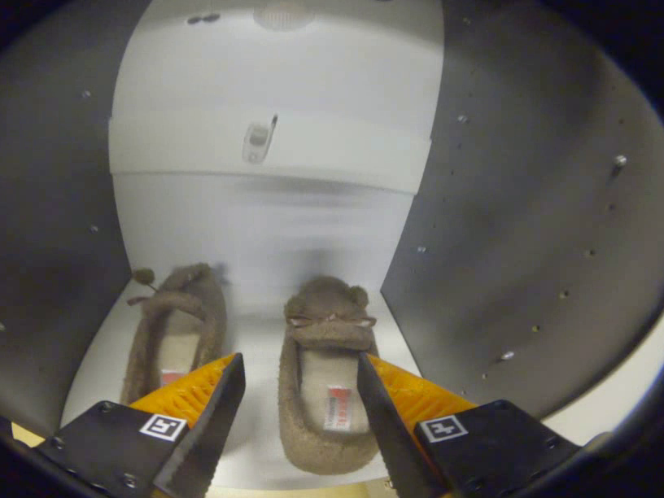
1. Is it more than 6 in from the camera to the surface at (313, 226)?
yes
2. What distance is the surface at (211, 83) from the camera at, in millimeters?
~188 mm
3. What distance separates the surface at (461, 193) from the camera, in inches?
~8.3 in
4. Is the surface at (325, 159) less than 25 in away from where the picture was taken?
yes
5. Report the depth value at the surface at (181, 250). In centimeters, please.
~28.4 cm
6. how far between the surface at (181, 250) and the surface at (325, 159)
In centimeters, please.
~20.3 cm
